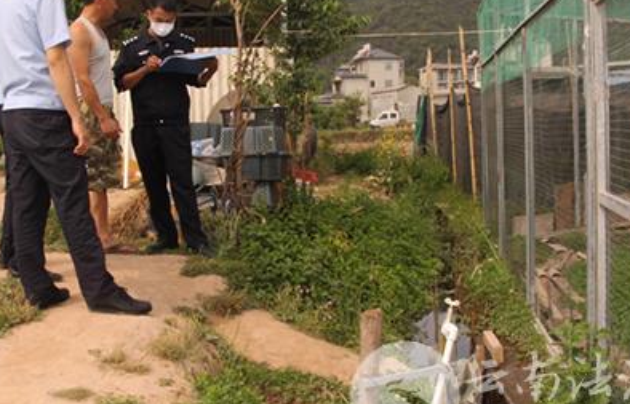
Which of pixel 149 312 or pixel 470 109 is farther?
pixel 470 109

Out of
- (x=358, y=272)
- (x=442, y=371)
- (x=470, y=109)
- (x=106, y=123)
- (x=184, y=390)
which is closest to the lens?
(x=442, y=371)

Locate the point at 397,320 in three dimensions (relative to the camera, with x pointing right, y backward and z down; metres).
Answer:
(0.57, -5.85, 0.82)

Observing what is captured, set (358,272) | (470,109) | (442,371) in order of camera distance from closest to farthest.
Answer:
(442,371) → (358,272) → (470,109)

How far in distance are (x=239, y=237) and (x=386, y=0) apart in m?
67.4

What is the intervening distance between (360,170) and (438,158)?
1.44 metres

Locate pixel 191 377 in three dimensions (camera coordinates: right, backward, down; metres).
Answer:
(-0.59, -3.99, 0.84)

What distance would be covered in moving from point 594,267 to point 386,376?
3.54ft

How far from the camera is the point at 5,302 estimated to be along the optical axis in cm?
435

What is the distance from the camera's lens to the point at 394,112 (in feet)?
170

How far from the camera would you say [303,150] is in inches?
497

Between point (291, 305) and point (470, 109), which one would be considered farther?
point (470, 109)

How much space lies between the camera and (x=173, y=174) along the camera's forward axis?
576 cm

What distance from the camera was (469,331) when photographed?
6.01 m

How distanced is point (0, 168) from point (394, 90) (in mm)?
48657

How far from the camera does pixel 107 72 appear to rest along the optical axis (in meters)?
5.27

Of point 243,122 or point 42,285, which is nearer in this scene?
point 42,285

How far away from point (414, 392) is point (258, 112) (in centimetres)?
345

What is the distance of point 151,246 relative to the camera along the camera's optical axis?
6097 millimetres

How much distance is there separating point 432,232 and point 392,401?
4396 millimetres

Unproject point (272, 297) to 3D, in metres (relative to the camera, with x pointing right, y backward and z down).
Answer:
(-0.28, -5.63, 0.64)

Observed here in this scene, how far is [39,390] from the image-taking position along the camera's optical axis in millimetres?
3600

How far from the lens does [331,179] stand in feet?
45.6
